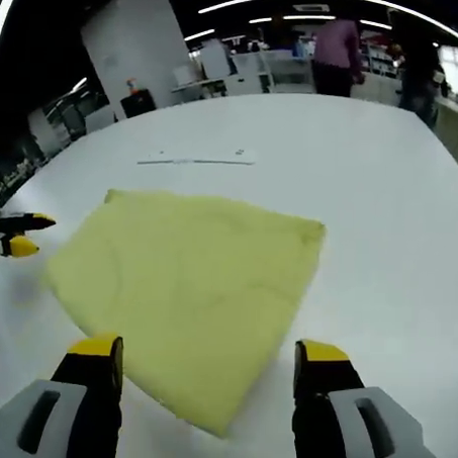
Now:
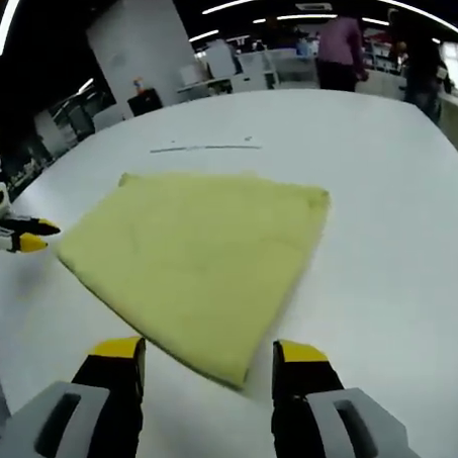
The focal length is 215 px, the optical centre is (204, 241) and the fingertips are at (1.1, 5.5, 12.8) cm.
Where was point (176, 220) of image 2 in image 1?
[160, 253]
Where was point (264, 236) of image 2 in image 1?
[252, 278]
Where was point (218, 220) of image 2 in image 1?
[204, 256]
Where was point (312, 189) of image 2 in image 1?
[307, 222]
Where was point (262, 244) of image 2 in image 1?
[249, 287]
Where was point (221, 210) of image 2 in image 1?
[208, 244]
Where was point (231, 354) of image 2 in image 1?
[216, 400]
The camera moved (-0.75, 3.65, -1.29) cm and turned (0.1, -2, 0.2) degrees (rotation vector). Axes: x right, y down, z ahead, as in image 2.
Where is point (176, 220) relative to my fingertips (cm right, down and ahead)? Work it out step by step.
Same point in image 1: (160, 253)
Lens distortion: small
With the camera's turn undone = (160, 253) rotated by (-0.1, 2, -0.2) degrees = (168, 253)
Disparity in y = 253 - 220 = 33 px
Pixels from centre = 253 - 241 = 12 px
Depth = (focal length * move down - pixels from centre * move ahead) / disparity = (215 * 3.65 - 12 * (-1.29)) / 33 = (784.75 - (-15.48)) / 33 = 800.23 / 33 = 24.2 cm
Right of the camera = (x - centre x) * depth / focal length = (176 - 204) * 24.2 / 215 = -3.2 cm
Down from the camera = (y - centre y) * depth / focal length = (220 - 241) * 24.2 / 215 = -2.4 cm
From the fingertips = (right, down, depth) - fingertips = (-3.2, -2.4, 24.2) - (1.1, 5.5, 12.8) = (-4.3, -7.9, 11.4) cm
Is that point where the fingertips would close? no
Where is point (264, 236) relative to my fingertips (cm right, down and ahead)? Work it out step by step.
Same point in image 1: (252, 278)
Lens distortion: small
With the camera's turn undone = (252, 278) rotated by (-0.1, 2, -0.2) degrees = (260, 279)
Disparity in y = 279 - 236 = 43 px
Pixels from centre = 279 - 241 = 38 px
Depth = (focal length * move down - pixels from centre * move ahead) / disparity = (215 * 3.65 - 38 * (-1.29)) / 43 = (784.75 - (-49.02)) / 43 = 833.77 / 43 = 19.4 cm
Right of the camera ~ 5.6 cm
Down from the camera ~ -0.5 cm
From the fingertips = (right, down, depth) - fingertips = (5.6, -0.5, 19.4) - (1.1, 5.5, 12.8) = (4.5, -6.0, 6.6) cm
Is that point where the fingertips would close? no
